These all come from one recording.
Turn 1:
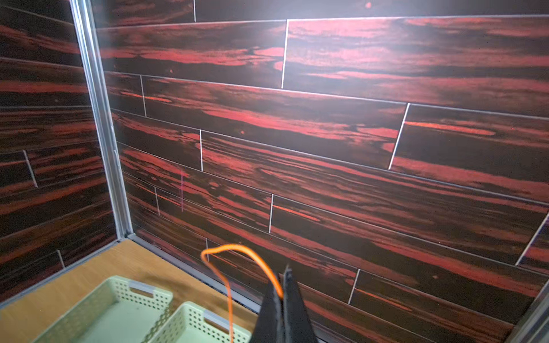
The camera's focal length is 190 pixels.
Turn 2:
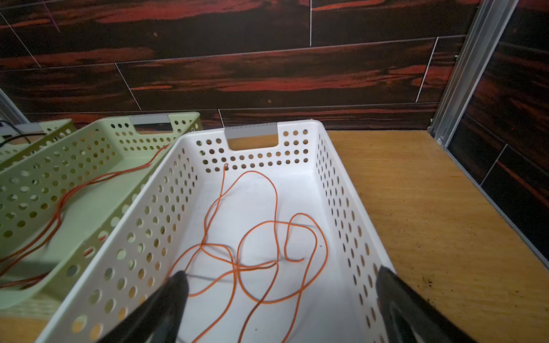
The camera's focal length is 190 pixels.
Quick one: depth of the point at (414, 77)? 38.1cm
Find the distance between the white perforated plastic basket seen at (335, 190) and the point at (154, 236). 19.5cm
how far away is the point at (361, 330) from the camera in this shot 15.8cm
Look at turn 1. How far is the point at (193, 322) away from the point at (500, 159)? 72.3cm
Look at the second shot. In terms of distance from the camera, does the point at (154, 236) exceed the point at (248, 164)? No
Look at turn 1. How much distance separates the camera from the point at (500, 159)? 29.0cm
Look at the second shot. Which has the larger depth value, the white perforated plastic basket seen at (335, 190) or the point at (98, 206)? The point at (98, 206)
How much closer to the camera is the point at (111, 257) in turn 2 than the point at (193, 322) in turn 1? 36.1cm
